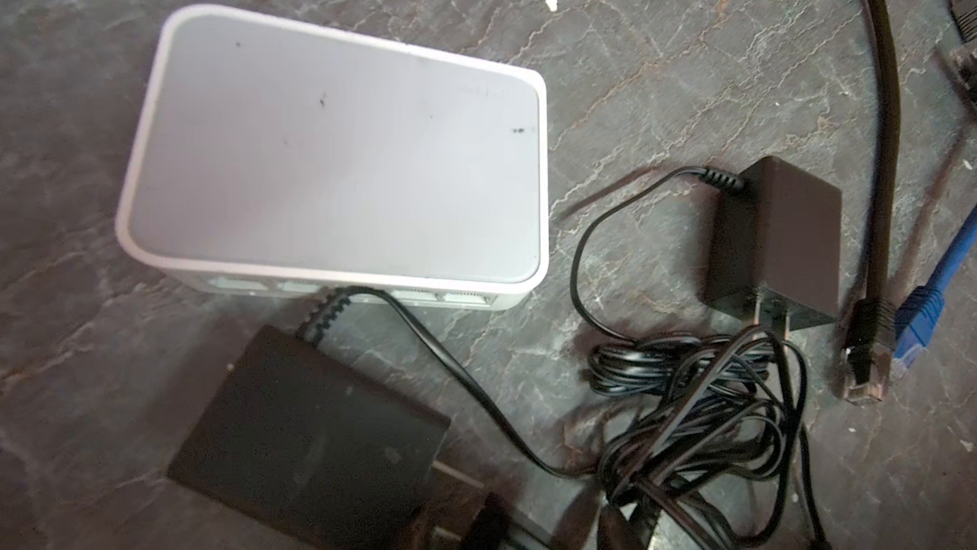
Would turning the camera left swing it toward or away from the black adapter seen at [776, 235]?
away from
If a left-to-right scan line sweeps across the photo, does it pass the gripper before or after the black adapter?
before
